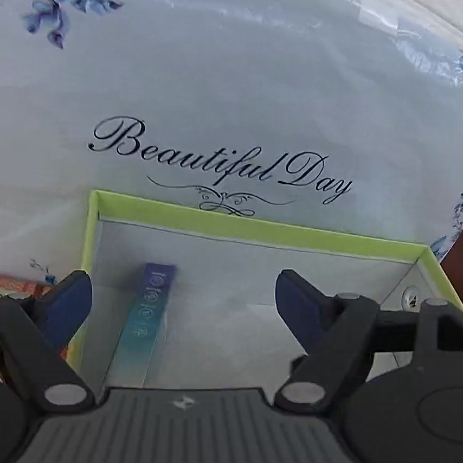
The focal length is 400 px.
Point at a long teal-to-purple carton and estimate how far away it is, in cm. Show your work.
Pixel: (147, 319)
Opposite edges: (125, 319), (159, 330)
Size in pixels = √((159 − 125)² + (330 − 319)²) = 36 px
Physical size ≈ 2.1 cm
Depth = focal length × physical size / size in pixels = 400 × 2.1 / 36 = 23.3 cm
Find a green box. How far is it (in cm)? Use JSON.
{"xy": [259, 230], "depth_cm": 25.5}
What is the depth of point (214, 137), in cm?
22.0
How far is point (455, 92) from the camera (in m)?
0.216
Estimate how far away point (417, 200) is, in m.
0.261
